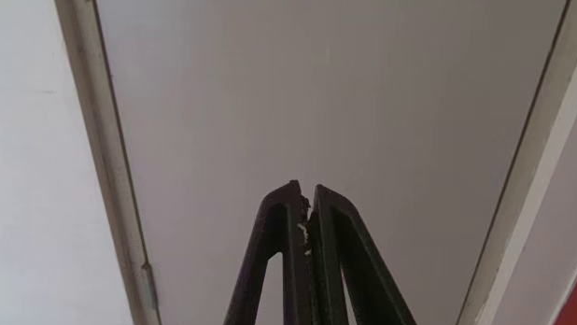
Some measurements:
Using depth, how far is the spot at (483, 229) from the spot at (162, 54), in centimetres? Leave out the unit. 47.8
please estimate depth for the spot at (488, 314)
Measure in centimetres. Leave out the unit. 90.4
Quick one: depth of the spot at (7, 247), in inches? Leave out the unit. 33.7
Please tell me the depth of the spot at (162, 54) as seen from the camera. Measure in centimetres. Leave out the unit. 69.5
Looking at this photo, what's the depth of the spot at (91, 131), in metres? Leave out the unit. 0.738
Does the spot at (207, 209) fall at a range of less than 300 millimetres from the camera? no
